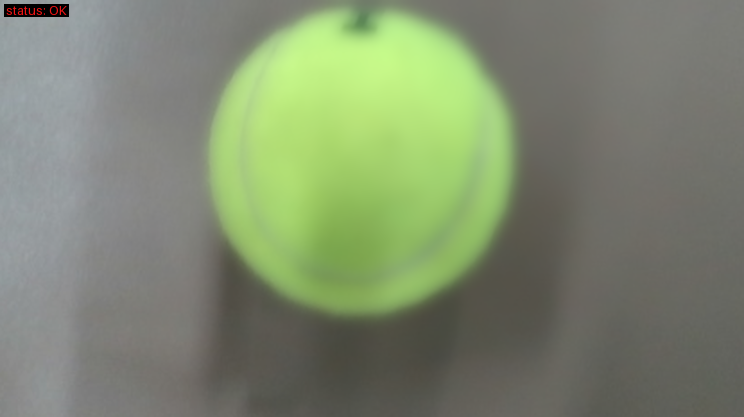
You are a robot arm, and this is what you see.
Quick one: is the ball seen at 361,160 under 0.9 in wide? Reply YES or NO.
NO.
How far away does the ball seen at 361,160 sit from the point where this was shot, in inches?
5
